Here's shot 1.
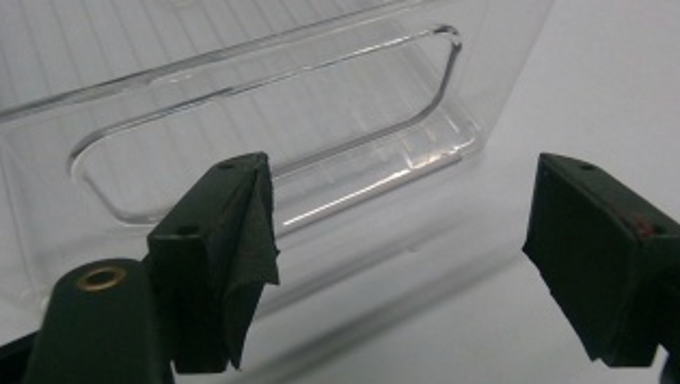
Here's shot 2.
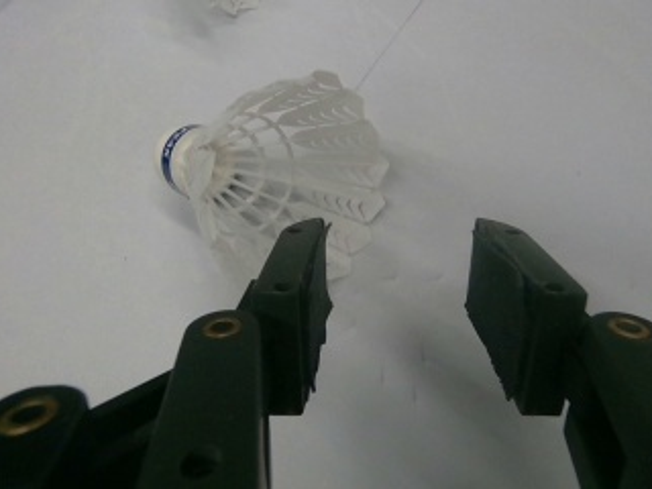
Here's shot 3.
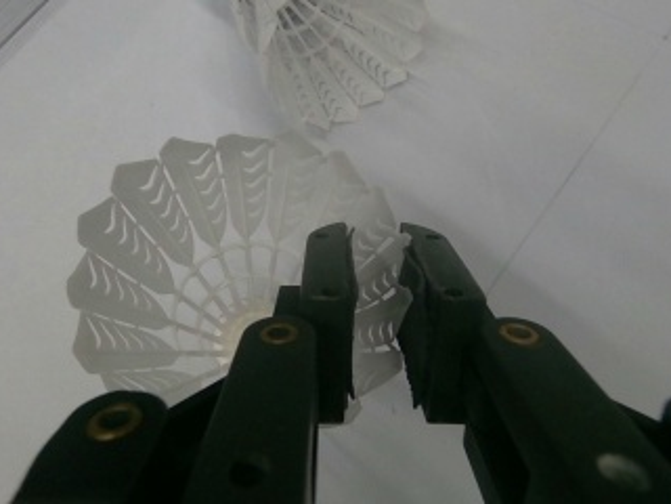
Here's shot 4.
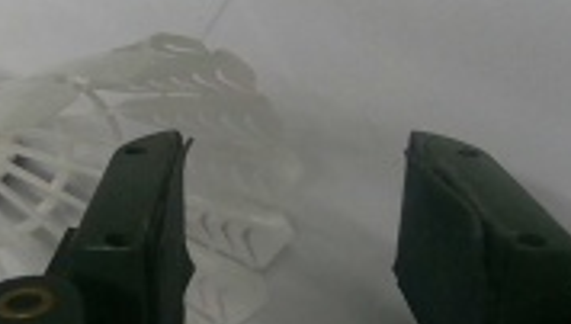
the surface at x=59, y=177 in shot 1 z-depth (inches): 3.7
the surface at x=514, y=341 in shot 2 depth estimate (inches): 2.9
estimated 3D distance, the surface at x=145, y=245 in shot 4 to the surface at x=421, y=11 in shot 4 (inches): 3.4
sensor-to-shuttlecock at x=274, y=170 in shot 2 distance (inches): 5.9
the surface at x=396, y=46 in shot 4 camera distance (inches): 5.4
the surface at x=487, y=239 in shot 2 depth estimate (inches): 3.5
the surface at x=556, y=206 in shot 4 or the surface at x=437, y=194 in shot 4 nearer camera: surface at x=437, y=194 in shot 4
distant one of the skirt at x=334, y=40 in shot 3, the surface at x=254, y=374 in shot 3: skirt at x=334, y=40 in shot 3
